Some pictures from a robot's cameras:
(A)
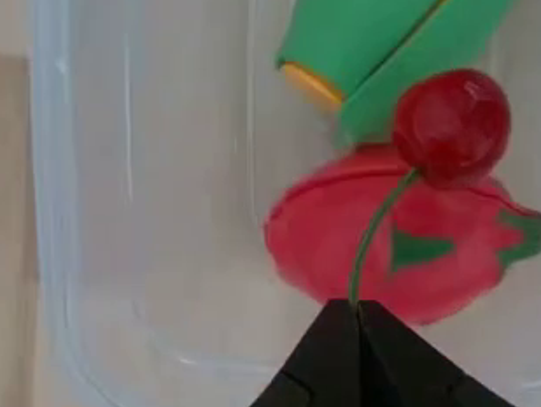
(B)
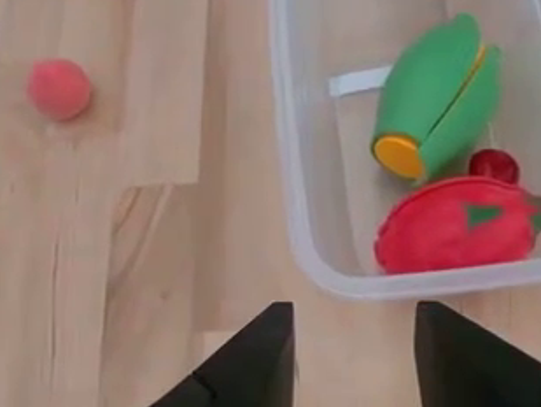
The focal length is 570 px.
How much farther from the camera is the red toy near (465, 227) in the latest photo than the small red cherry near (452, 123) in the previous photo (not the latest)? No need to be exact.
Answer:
11 centimeters
